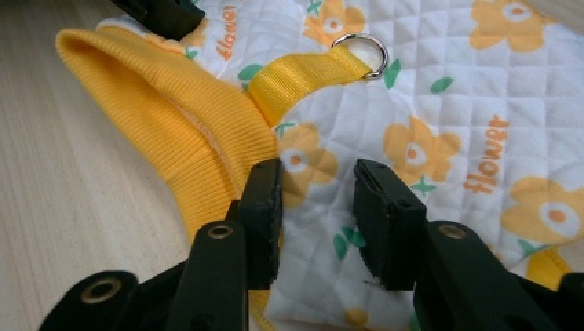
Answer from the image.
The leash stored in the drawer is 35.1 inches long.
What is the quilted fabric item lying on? A light wooden surface
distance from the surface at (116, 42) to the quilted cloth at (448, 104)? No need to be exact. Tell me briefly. approx 0.12 m
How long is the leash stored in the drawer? The leash in the drawer is 35.1 inches long.
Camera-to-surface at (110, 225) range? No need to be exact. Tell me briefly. Estimated at 0.12 m.
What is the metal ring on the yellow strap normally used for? It is normally used for attaching a clip, such as one on a leash.
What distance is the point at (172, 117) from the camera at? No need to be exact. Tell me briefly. Its depth is about 0.10 m.
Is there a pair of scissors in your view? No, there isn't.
